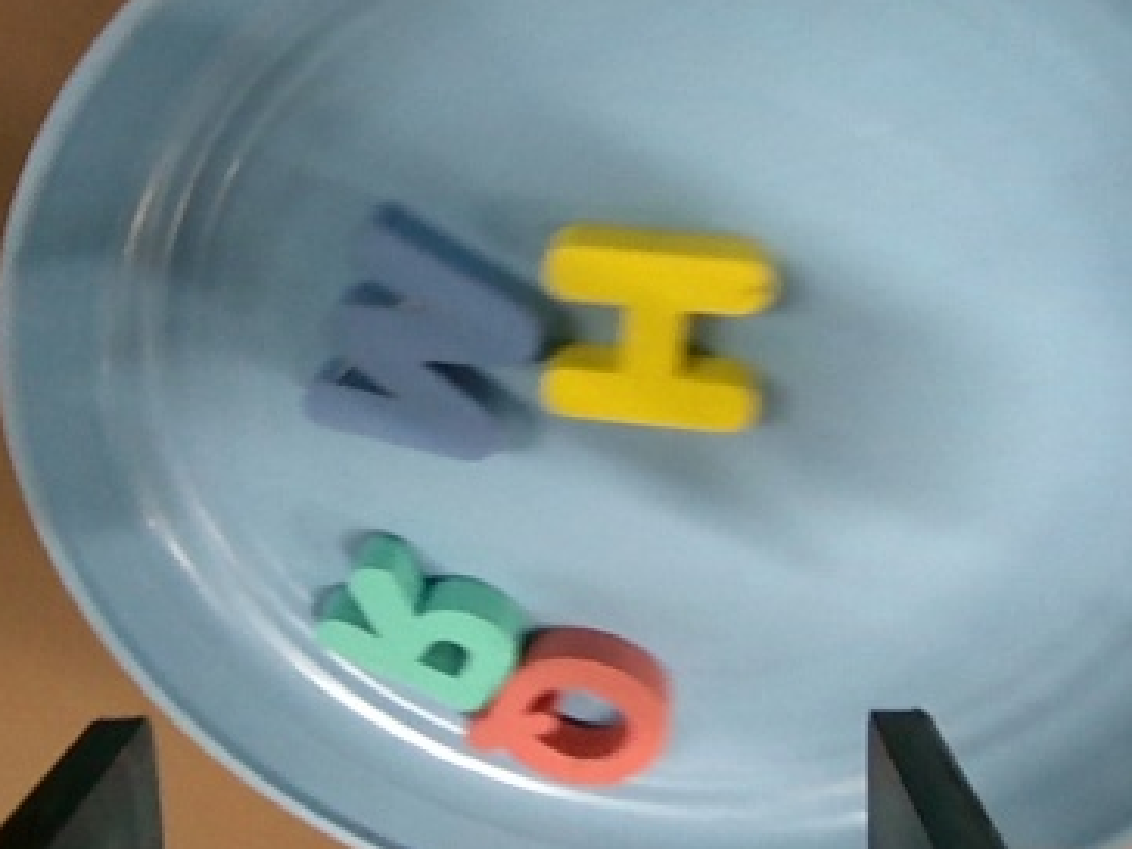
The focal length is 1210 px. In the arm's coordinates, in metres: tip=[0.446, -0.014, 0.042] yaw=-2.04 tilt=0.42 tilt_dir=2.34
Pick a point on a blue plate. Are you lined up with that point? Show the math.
Blue plate: pixel (1090, 166)
Going straight down, the gripper lands at: (563, 523)
Offset right in the picture ≈ 0.072 m
Offset up in the picture ≈ 0.069 m
Picture right, in the arm's axes = (cos(yaw), sin(yaw)) = (cos(-2.04), sin(-2.04)) = (-0.452, -0.892)
Picture up, in the arm's axes = (-sin(yaw), cos(yaw)) = (0.892, -0.452)
Move = offset right · picture right + offset up · picture up = 0.072 · (-0.452, -0.892) + 0.069 · (0.892, -0.452) = (0.029, -0.095) m
Goal = tip + move = (0.446, -0.014) + (0.029, -0.095) = (0.475, -0.109) m
Distance to move = √(0.029² + (-0.095)²) = 0.099 m
Lined up (within 0.02 m)? 0.099 ≥ 0.02, so no
